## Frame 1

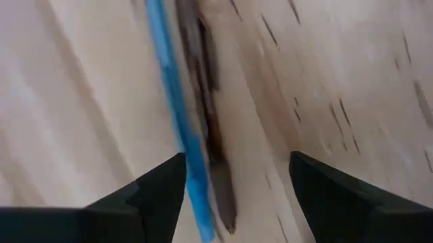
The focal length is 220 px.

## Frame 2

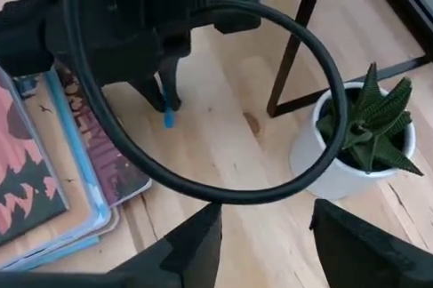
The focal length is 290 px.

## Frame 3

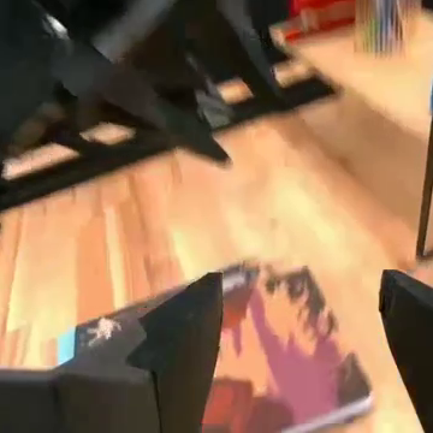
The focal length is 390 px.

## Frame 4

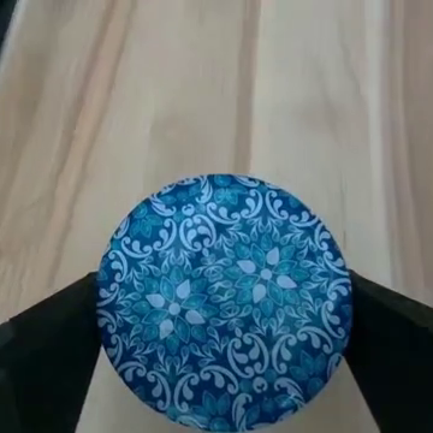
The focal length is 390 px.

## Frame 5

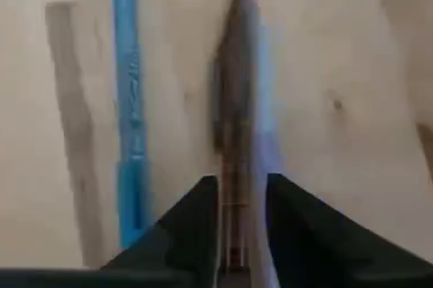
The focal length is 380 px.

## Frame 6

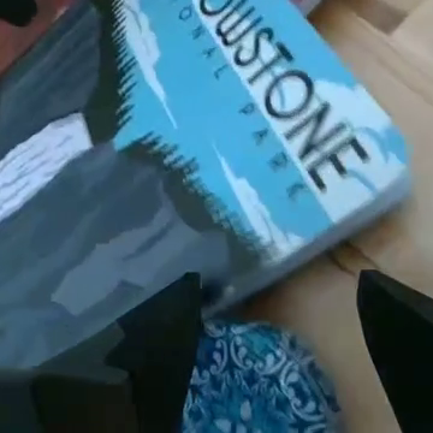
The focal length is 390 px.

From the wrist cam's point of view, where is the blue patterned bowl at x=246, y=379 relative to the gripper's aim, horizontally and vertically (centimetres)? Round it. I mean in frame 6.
1 cm to the left, 2 cm down.
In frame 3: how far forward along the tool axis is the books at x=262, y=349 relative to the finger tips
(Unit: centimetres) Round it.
About 20 cm.
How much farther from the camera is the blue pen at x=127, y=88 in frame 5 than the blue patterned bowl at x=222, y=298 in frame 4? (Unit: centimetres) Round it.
5 cm.
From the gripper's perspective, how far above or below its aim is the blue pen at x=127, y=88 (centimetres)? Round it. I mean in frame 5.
2 cm up.
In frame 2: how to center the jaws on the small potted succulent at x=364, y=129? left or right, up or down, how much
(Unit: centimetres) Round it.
7 cm to the right, 1 cm up.
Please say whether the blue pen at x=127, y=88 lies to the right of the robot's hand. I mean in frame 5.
Nope.
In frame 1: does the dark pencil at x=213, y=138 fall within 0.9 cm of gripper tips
Nope.
